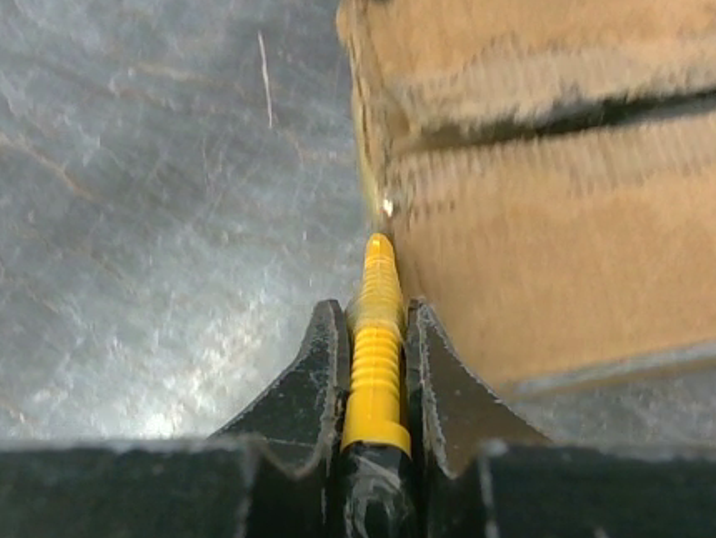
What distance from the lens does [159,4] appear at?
43.7 centimetres

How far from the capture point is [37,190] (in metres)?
0.408

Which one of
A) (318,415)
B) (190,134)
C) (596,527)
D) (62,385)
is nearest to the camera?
(596,527)

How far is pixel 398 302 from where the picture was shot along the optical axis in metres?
0.141

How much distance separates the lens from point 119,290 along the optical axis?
0.389 m

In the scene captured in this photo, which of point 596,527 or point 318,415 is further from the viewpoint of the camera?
point 318,415

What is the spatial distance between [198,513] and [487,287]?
168mm

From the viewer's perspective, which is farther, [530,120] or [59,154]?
[59,154]

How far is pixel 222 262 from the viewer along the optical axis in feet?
1.277

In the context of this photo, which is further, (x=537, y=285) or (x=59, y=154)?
(x=59, y=154)

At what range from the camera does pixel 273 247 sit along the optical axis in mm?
390

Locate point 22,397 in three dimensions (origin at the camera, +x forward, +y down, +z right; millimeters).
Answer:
(376, 72, -188)

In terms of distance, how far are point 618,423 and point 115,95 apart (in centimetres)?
36.5

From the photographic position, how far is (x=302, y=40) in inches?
16.70

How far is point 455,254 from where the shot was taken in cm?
20.1

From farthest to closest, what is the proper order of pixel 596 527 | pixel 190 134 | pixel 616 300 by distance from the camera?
pixel 190 134 > pixel 616 300 > pixel 596 527

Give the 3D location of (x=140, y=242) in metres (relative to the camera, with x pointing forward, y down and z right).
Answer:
(0.395, -0.016, -0.130)

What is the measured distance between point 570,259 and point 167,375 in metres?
0.255

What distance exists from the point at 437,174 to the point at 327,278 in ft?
0.603

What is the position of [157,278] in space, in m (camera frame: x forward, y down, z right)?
(0.389, 0.005, -0.118)

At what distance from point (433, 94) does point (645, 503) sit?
0.645ft

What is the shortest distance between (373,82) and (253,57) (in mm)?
230

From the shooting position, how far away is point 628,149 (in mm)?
206
